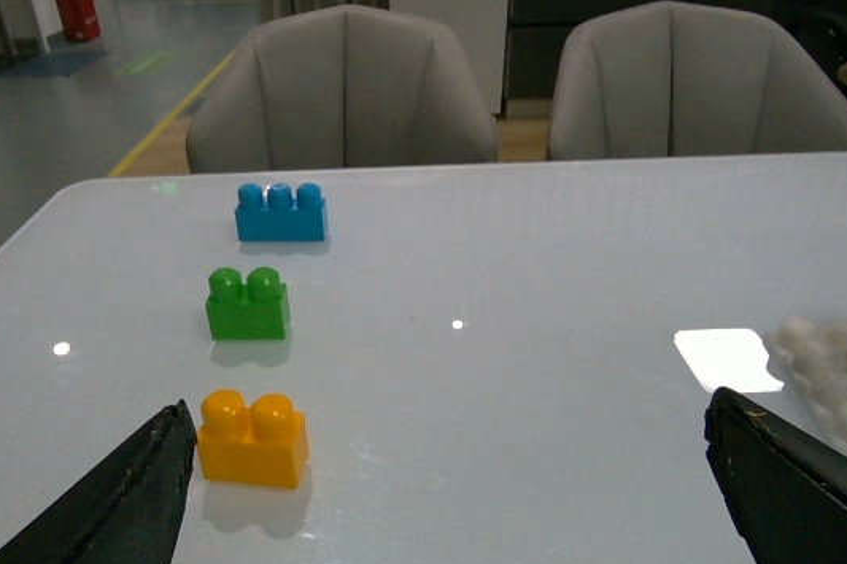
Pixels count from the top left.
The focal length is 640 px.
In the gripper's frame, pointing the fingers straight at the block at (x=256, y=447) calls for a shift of 8 centimeters left and 23 centimeters down.
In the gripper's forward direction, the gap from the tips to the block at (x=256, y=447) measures 21 centimeters.
